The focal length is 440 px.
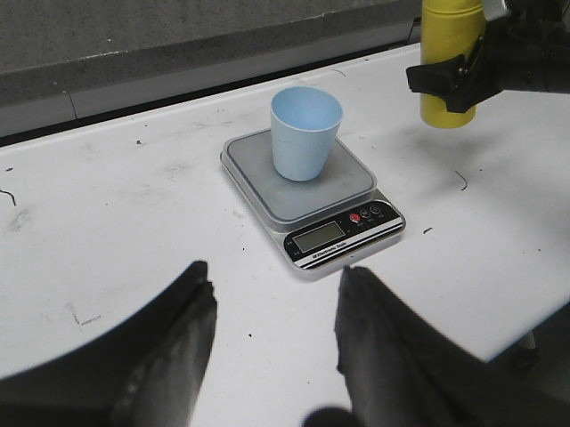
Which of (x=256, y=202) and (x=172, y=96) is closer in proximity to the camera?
(x=256, y=202)

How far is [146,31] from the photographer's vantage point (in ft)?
1.882

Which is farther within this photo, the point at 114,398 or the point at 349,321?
the point at 349,321

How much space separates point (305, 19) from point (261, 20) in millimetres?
67

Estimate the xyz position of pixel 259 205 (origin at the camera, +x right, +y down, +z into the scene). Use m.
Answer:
(-0.028, 0.013, 0.462)

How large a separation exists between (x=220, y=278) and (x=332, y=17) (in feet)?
1.474

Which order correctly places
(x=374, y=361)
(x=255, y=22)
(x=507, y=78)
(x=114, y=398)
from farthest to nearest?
(x=255, y=22), (x=507, y=78), (x=374, y=361), (x=114, y=398)

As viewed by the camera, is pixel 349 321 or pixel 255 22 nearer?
pixel 349 321

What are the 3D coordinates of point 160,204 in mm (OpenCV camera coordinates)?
(-142, 12, 496)

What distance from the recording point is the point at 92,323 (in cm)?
39.2

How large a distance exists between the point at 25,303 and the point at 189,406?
0.377 m

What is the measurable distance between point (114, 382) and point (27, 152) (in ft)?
1.826

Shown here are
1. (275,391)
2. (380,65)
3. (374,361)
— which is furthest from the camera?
(380,65)

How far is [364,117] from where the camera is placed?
65.0cm

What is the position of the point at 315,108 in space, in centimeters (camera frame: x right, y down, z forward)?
(3.3, -9.3, 47.3)

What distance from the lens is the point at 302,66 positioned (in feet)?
2.377

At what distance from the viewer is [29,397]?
5.9 centimetres

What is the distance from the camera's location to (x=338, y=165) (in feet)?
1.685

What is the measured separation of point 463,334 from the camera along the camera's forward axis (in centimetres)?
41.7

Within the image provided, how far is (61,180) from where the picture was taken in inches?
20.03

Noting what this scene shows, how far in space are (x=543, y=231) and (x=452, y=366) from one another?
1.722 ft

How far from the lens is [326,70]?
0.734 meters

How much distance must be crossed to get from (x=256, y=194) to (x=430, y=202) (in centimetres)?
22.0
